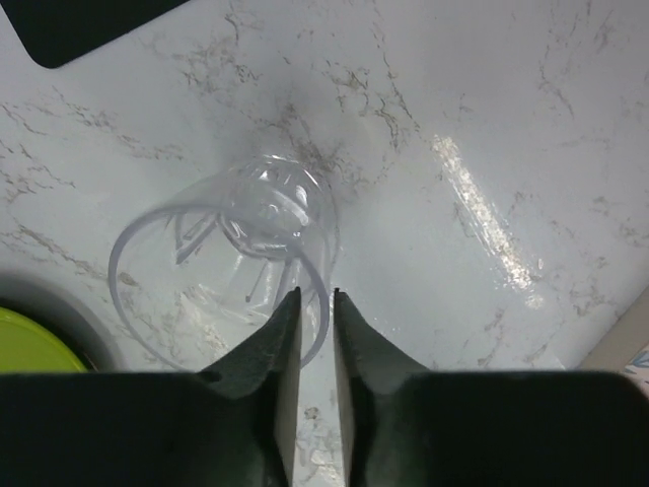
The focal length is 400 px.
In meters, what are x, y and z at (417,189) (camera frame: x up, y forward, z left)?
(0.030, 0.212, -0.051)

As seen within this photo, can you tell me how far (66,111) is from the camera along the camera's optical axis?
0.227 metres

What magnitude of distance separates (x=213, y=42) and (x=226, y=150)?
5.5 cm

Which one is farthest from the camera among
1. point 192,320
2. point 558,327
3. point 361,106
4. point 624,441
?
point 192,320

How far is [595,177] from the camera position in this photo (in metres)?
0.197

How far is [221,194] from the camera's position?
230mm

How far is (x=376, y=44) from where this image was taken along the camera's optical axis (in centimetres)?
19.1

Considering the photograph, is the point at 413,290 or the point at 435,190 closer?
the point at 435,190

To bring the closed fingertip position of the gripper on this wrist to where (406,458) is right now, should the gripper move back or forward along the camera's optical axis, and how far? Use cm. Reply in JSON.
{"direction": "back", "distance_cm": 11.0}

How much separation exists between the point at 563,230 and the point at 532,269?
26 mm

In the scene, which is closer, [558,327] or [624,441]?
[624,441]

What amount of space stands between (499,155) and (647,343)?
121 millimetres

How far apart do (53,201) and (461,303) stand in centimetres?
26.1

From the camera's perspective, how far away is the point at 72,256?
0.262m

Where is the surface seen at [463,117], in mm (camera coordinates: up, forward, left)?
(63, 196, -70)

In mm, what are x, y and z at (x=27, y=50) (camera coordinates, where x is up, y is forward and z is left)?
(108, 217, 163)

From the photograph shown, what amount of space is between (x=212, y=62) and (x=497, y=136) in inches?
5.93

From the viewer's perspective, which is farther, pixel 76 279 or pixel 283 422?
pixel 76 279

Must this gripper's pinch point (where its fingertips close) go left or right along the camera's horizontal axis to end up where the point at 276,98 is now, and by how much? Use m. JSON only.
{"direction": "left", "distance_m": 0.022}

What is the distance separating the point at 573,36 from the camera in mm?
177

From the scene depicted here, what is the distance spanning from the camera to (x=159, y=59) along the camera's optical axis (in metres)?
0.209

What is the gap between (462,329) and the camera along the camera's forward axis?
23.7cm

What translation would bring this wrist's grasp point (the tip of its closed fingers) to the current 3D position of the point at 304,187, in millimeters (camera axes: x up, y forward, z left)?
(53, 72, 8)

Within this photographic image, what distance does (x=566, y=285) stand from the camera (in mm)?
218

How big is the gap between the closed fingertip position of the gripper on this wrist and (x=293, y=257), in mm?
91

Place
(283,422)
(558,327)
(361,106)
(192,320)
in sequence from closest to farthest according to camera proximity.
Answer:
(283,422)
(361,106)
(558,327)
(192,320)
